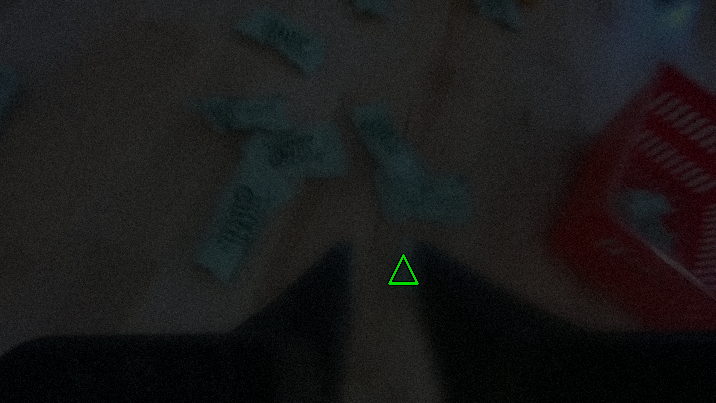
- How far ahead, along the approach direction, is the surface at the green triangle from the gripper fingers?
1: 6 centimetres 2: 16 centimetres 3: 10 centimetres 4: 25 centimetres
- 1
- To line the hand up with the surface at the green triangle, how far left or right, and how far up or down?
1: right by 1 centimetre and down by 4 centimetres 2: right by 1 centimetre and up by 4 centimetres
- 1
